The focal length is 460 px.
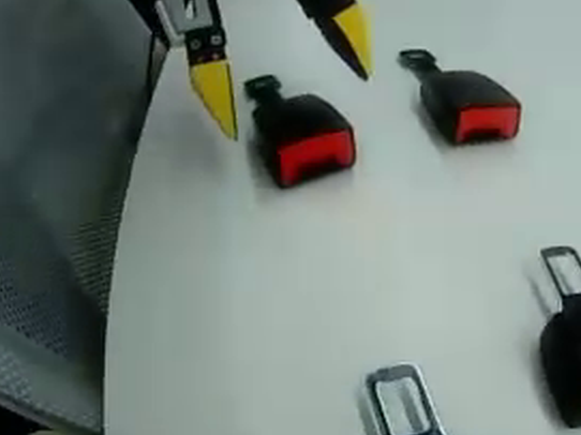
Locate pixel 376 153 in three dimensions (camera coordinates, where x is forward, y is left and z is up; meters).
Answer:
(0.294, -0.054, 0.043)

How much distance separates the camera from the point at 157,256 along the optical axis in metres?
0.249

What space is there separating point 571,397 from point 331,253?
0.441 ft

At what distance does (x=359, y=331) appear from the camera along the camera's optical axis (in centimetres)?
19.4

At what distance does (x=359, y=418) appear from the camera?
163 mm

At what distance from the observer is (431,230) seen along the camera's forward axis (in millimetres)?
235

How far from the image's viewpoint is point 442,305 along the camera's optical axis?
0.197 meters

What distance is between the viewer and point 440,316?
0.634ft

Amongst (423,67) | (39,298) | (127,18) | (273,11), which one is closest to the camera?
(39,298)

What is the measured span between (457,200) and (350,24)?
0.124m

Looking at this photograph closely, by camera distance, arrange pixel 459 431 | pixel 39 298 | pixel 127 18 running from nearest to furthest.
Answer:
1. pixel 459 431
2. pixel 39 298
3. pixel 127 18

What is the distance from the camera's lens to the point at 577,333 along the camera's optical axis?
14.6 centimetres

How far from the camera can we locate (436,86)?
0.299 meters

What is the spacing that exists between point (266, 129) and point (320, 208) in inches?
2.38

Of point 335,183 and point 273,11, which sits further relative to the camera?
point 273,11

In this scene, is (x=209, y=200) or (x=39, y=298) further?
(x=209, y=200)

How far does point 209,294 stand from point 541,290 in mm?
165

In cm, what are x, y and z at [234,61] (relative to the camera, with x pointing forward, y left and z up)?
(44.2, 6.3, 15.8)

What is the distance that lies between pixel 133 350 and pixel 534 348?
0.613 ft

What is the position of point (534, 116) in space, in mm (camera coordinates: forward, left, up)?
(324, -187, 90)

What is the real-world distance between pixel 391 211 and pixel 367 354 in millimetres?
94

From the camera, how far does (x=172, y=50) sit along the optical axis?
1.639 feet

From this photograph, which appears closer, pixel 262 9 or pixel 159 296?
pixel 159 296
